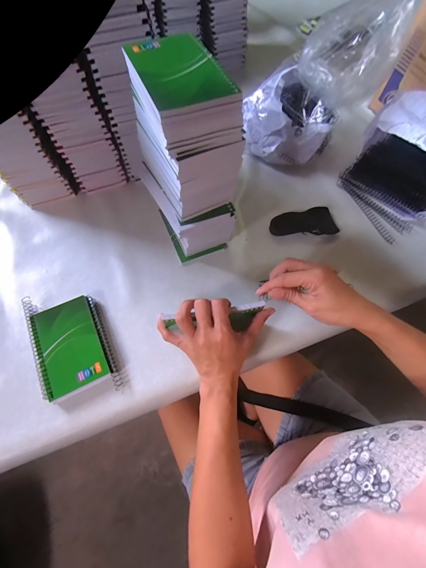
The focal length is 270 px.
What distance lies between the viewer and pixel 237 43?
663 millimetres

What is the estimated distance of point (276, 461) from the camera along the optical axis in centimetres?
40.9

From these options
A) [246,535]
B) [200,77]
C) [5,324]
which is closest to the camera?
[200,77]

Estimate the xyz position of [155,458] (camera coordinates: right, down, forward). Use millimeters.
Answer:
(-213, 643, 987)

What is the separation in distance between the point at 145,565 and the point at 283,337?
972 millimetres

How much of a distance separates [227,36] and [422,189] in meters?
0.57

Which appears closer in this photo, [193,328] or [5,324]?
[193,328]

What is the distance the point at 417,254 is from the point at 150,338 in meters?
0.47

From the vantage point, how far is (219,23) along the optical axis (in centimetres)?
62.4

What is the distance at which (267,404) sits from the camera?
50.8cm

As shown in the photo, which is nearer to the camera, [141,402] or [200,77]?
[200,77]

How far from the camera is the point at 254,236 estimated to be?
1.551ft

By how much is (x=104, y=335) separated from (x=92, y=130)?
1.069 feet

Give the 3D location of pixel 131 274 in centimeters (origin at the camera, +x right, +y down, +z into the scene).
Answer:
(-13.6, -1.6, 44.5)

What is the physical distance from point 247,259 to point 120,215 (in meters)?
0.25

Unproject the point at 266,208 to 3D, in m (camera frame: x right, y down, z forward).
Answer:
(0.100, -0.141, 0.499)

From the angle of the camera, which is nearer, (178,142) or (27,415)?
(178,142)

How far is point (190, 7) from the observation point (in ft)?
1.94

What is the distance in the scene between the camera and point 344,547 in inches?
7.15

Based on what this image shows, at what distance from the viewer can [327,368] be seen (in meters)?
1.15

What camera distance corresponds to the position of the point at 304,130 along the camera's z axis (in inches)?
19.94

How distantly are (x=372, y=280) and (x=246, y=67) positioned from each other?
25.64 inches

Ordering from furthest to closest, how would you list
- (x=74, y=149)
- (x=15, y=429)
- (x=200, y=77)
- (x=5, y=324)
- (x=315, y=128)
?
(x=315, y=128), (x=74, y=149), (x=5, y=324), (x=15, y=429), (x=200, y=77)
